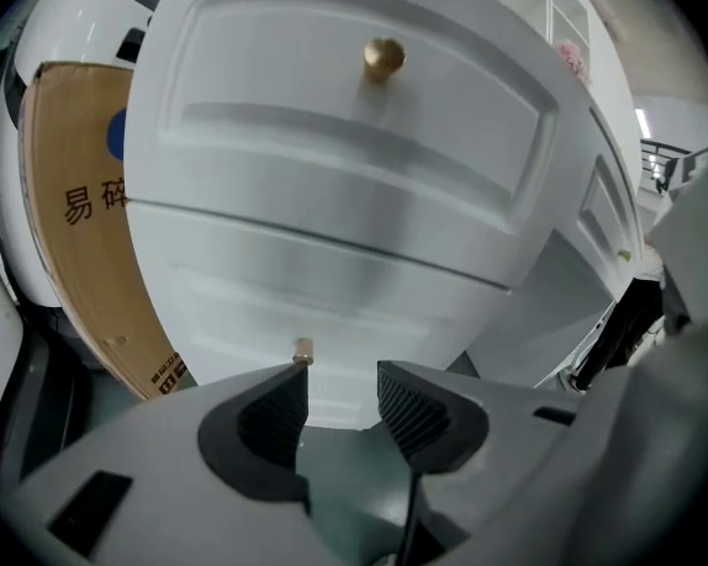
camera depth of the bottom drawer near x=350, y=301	154 millimetres
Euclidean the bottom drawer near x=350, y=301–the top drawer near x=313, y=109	137 millimetres
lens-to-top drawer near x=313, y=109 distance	78 millimetres
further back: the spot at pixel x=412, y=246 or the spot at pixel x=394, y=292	the spot at pixel x=394, y=292
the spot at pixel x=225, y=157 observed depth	85 millimetres
